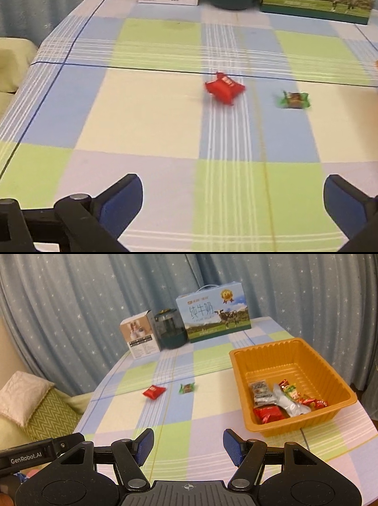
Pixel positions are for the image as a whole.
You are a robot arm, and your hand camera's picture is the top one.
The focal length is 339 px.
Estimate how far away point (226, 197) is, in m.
0.345
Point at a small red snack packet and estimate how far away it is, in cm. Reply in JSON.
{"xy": [225, 88], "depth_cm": 45.4}
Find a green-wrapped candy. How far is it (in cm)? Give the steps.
Position in the image: (293, 99)
Opposite edges: (278, 99), (309, 101)
Size in pixels = sqrt((309 - 278)**2 + (101 - 99)**2) = 31 px
Physical size ~ 4.6 cm
Depth = focal length * physical size / size in pixels = 339 * 4.6 / 31 = 50.3 cm
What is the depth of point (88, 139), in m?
0.380
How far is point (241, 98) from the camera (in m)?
0.485
